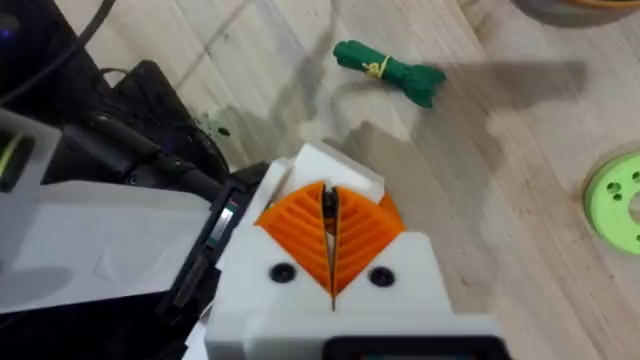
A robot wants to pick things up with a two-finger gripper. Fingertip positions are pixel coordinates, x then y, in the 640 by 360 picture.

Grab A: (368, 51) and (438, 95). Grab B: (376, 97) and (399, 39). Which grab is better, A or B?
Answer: B

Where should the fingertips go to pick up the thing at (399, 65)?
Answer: [[378, 92], [398, 46]]

